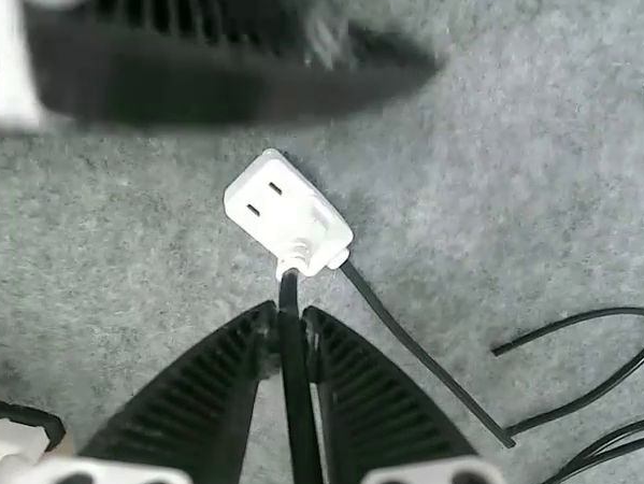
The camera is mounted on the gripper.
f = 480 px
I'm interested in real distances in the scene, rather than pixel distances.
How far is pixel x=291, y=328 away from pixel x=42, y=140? Roughly 0.140 m in a straight line.
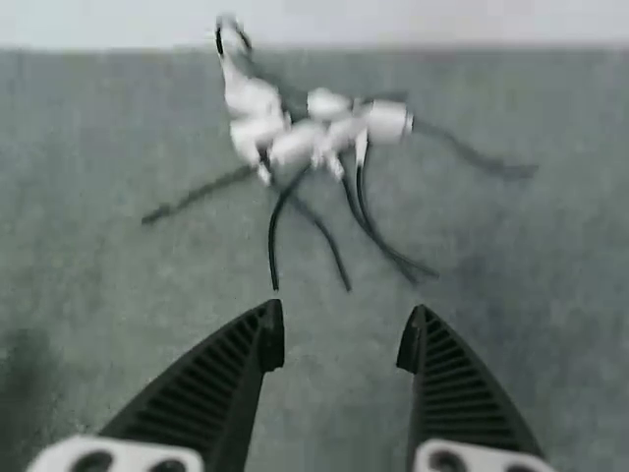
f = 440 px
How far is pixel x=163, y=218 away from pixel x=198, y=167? Roughly 0.060 m in a straight line.
